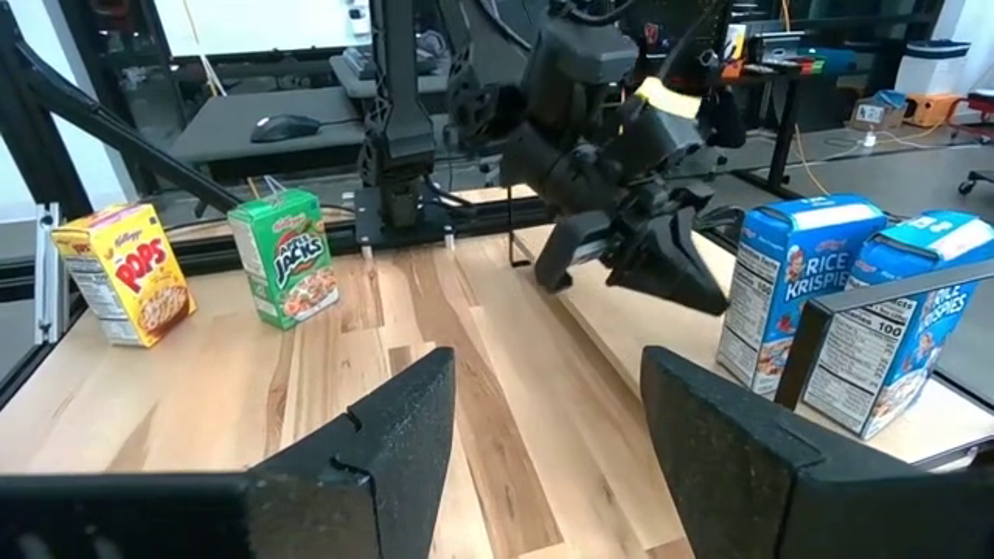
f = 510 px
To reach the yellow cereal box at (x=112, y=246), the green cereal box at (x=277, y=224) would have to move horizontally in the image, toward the left.
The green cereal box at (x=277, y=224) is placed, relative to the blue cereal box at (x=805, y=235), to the left in this shot.
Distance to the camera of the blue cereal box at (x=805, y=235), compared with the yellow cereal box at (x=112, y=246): closer.
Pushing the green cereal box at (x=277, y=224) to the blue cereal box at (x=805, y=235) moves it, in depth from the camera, closer
